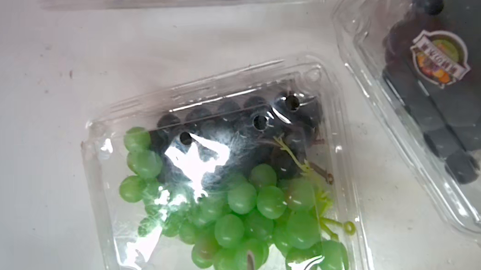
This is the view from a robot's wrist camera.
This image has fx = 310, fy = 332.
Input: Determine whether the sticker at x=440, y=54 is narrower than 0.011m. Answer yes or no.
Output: no
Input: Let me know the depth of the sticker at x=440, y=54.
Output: around 13.7cm
